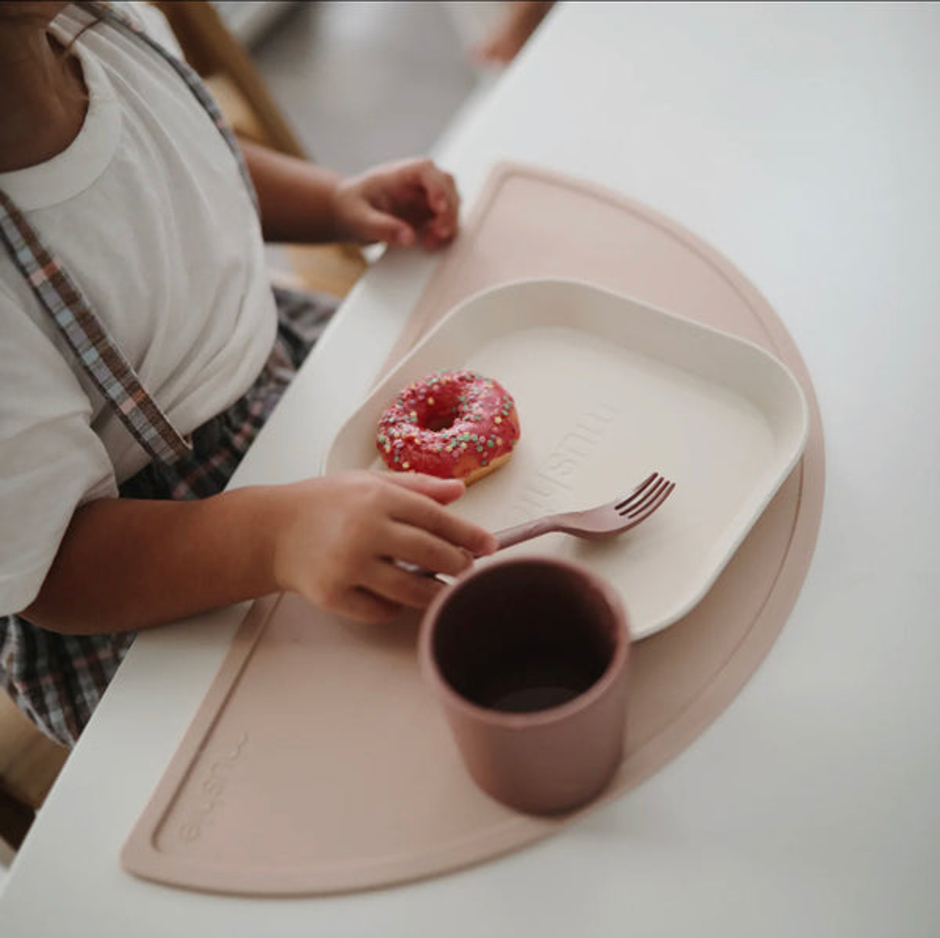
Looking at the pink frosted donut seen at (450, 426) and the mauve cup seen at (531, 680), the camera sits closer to the mauve cup.
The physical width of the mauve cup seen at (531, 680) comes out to 2.8 inches.
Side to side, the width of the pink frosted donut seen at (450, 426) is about 2.6 inches.
